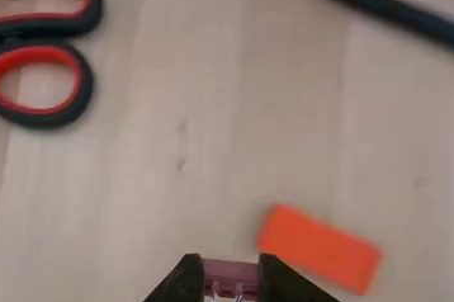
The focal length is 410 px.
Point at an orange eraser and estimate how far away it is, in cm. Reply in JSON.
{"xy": [311, 245], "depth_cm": 16.4}
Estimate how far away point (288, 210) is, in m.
0.166
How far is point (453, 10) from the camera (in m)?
0.182
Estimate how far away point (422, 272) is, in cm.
16.9
